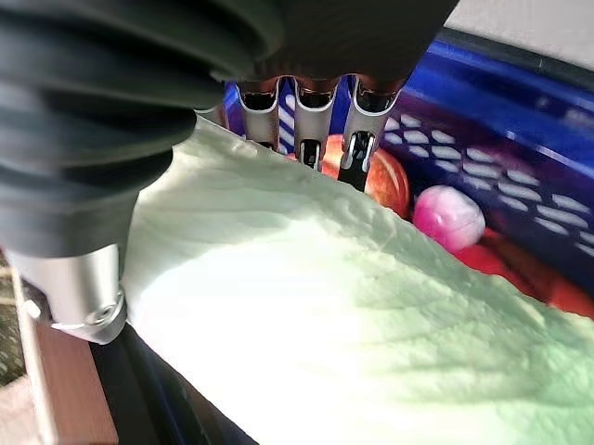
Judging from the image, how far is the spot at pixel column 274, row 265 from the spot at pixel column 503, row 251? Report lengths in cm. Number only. 28.3
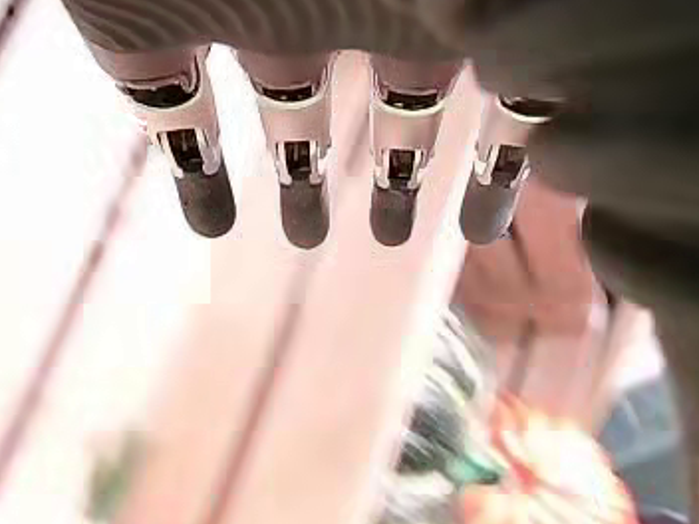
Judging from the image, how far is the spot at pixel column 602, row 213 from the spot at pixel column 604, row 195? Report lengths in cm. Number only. 0.7
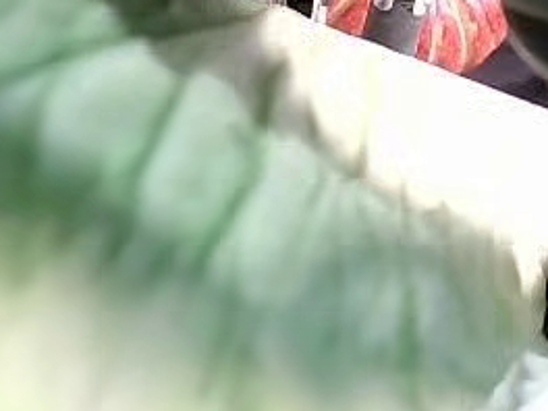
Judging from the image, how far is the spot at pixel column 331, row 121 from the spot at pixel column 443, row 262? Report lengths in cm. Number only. 2.8
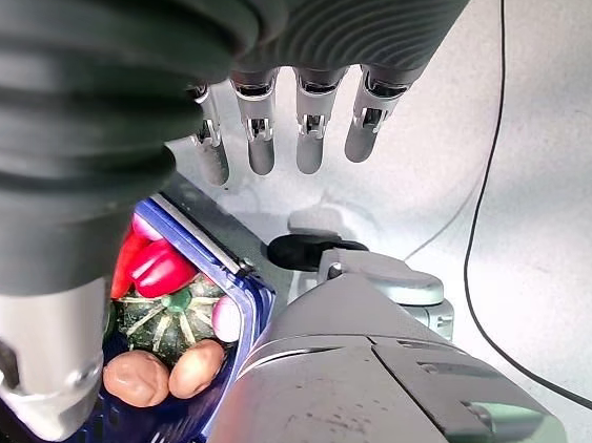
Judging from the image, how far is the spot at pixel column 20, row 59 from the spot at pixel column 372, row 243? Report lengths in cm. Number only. 66.5
